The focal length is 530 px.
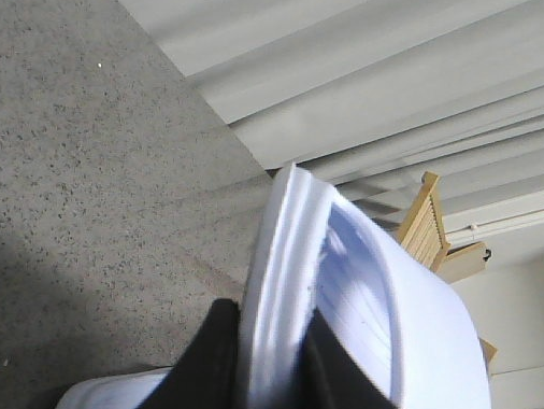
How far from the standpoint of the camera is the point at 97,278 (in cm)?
38.4

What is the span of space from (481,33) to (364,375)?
0.728 m

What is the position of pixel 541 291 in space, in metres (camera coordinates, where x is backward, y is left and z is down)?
(-1.828, -0.909, 0.291)

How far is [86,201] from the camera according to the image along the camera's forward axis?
1.295 ft

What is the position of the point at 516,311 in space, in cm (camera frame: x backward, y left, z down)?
(-184.8, -83.5, 36.4)

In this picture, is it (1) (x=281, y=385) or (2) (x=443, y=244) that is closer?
(1) (x=281, y=385)

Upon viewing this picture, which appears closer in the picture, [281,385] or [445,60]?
[281,385]

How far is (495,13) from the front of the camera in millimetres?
658

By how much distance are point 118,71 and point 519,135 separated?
78.9 centimetres

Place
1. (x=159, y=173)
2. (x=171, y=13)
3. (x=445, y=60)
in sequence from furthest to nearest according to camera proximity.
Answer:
(x=445, y=60) > (x=171, y=13) > (x=159, y=173)

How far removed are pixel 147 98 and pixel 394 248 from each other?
1.431 ft

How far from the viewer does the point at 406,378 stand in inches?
5.27

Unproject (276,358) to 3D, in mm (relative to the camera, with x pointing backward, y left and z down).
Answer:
(-92, -1, 26)

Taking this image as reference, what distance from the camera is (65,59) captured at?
41.5cm

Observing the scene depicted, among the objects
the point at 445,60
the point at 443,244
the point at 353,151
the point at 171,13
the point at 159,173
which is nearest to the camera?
the point at 159,173

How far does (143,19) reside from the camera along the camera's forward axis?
22.81 inches

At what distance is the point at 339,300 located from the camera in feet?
0.526

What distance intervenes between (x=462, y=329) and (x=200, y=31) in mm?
512

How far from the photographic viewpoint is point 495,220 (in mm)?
1364

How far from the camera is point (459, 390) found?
150 mm

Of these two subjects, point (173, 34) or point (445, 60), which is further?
point (445, 60)

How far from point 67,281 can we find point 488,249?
1.486 meters

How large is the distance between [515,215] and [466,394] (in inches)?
52.64
